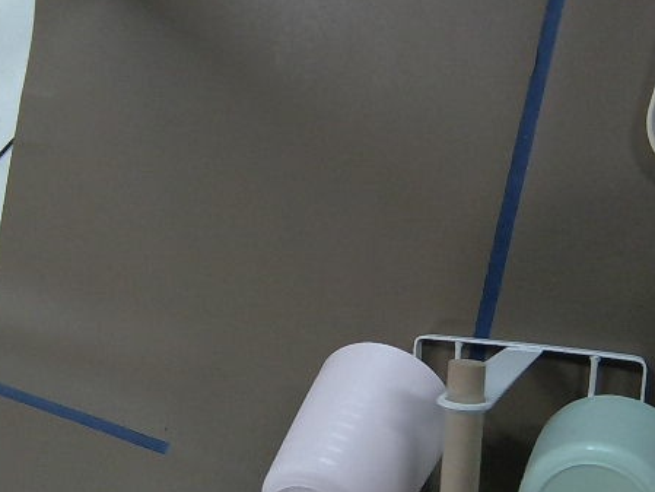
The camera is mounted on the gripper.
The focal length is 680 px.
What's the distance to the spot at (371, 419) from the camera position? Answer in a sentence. I'd estimate 29.7 cm.
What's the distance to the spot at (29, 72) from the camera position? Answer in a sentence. I'd estimate 55.8 cm.
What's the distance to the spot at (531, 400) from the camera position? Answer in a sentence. I'd estimate 39.9 cm.
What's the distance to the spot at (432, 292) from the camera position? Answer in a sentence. I'd estimate 42.5 cm.
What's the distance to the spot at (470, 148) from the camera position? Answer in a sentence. I'd estimate 41.9 cm.
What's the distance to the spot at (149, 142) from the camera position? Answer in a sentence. I'd estimate 51.3 cm.
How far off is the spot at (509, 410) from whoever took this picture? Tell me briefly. 40.4 cm or so.
